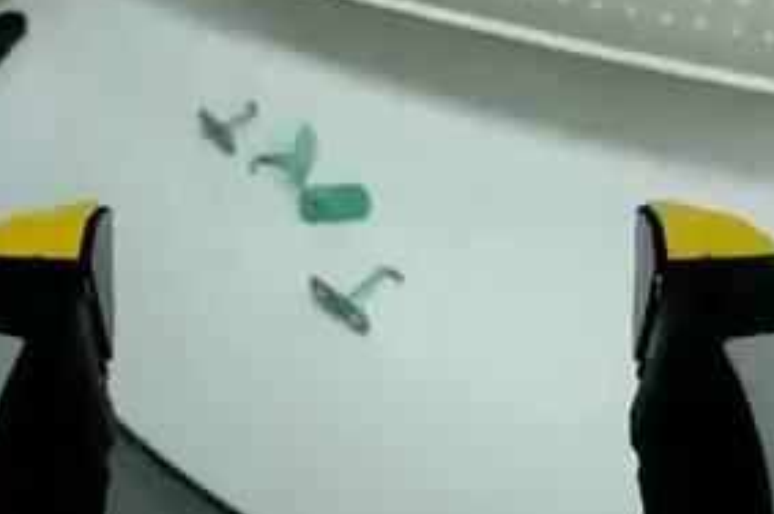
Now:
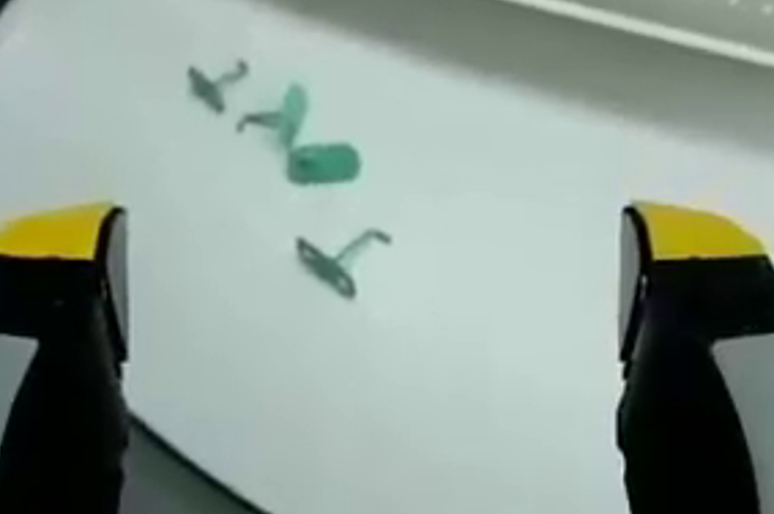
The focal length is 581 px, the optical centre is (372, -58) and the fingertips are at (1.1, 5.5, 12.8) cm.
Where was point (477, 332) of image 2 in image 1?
[488, 365]
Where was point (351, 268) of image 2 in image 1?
[365, 305]
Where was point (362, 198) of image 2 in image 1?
[373, 237]
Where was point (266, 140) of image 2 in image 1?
[278, 181]
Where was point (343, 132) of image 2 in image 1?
[352, 172]
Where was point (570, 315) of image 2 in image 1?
[577, 345]
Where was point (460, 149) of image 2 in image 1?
[469, 187]
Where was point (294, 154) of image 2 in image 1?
[305, 194]
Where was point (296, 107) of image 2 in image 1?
[306, 149]
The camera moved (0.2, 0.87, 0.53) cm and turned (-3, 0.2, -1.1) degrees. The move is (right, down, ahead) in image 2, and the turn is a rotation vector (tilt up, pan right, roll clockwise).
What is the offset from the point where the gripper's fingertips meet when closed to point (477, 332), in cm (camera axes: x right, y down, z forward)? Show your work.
In image 1: (488, 365)
Lens distortion: too large to triangulate
Depth ≈ 23.8 cm
Right of the camera ≈ 5.2 cm
Down from the camera ≈ 19.4 cm
From the fingertips = (right, down, depth) - fingertips = (5.2, 19.4, 23.8) - (1.1, 5.5, 12.8) = (4.1, 13.9, 11.0) cm
Between the fingers? no
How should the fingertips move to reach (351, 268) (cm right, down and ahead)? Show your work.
In image 1: (365, 305)
Lens distortion: too large to triangulate
Depth ≈ 28.0 cm
Right of the camera ≈ -1.1 cm
Down from the camera ≈ 17.7 cm
From the fingertips = (right, down, depth) - fingertips = (-1.1, 17.7, 28.0) - (1.1, 5.5, 12.8) = (-2.2, 12.2, 15.2) cm
Between the fingers? no
